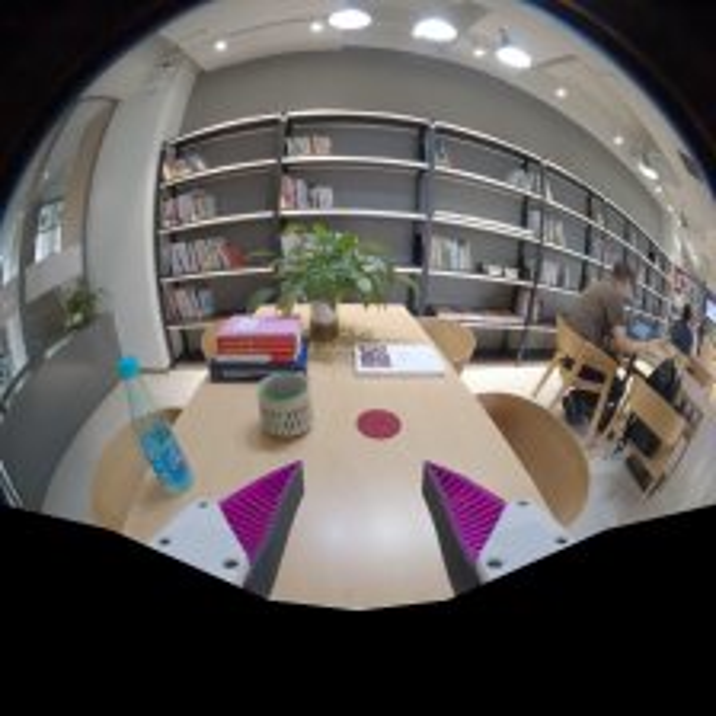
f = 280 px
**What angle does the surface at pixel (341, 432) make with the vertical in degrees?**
90 degrees

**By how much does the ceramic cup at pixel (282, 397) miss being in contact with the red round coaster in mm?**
89 mm

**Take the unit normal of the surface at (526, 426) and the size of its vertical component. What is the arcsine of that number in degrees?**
16 degrees

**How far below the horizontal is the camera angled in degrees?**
26 degrees

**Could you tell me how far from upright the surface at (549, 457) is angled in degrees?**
28 degrees

